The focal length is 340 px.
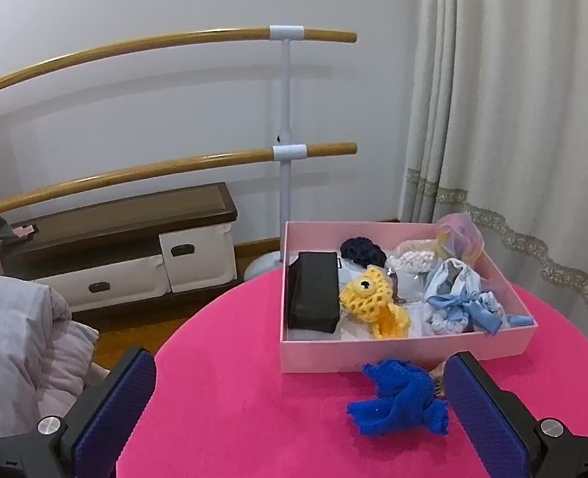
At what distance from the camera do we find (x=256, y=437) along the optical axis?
0.273 m

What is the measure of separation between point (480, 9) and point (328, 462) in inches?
62.03

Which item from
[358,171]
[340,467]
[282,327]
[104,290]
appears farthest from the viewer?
[358,171]

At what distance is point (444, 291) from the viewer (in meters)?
0.370

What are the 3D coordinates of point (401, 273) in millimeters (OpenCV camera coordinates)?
(145, 45, 447)

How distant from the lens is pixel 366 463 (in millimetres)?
246

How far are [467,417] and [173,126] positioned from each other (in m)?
1.519

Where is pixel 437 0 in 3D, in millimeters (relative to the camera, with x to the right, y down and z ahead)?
(640, -1085, 1185)

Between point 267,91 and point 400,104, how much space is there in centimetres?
73.0

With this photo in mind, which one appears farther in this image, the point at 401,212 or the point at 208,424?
the point at 401,212

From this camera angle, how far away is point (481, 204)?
1.287 meters

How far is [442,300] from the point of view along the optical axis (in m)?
0.346

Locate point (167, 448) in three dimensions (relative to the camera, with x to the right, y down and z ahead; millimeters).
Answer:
(-115, 188, 255)

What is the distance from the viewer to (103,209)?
4.446 ft

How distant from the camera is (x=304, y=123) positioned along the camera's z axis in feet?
5.208

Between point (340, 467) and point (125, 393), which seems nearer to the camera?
point (125, 393)

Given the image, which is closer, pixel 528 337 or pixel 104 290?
pixel 528 337

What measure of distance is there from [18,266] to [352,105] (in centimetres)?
169.9

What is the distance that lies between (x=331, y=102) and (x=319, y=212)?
60.6 centimetres

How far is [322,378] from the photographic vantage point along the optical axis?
331 mm

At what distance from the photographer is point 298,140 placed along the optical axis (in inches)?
63.93

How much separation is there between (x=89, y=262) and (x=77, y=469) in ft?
4.588

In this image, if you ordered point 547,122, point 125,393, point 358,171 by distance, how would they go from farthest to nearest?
point 358,171 → point 547,122 → point 125,393
